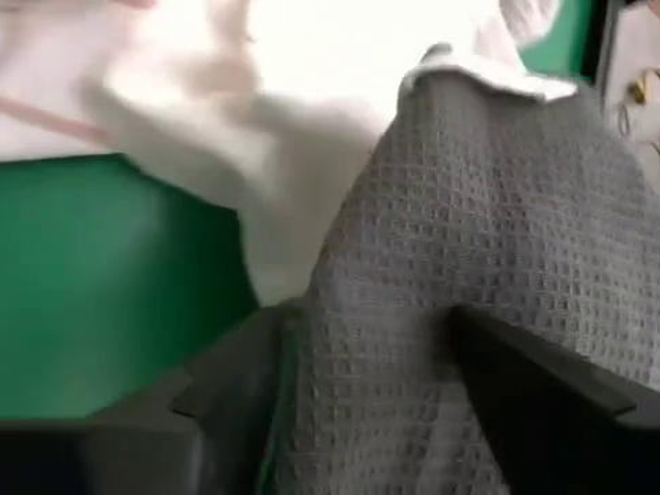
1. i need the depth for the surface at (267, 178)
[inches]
6.8in, roughly.
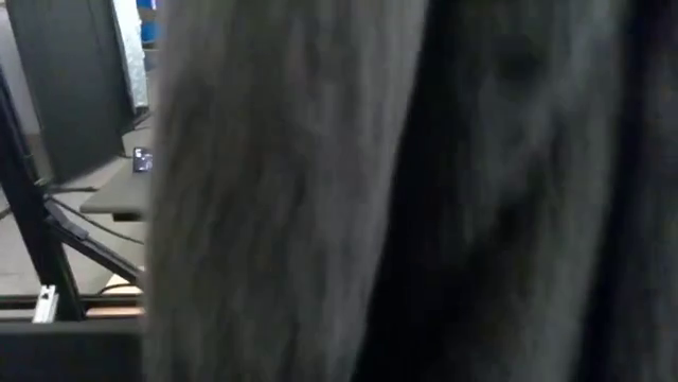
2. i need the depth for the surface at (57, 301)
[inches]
22.9in, roughly.
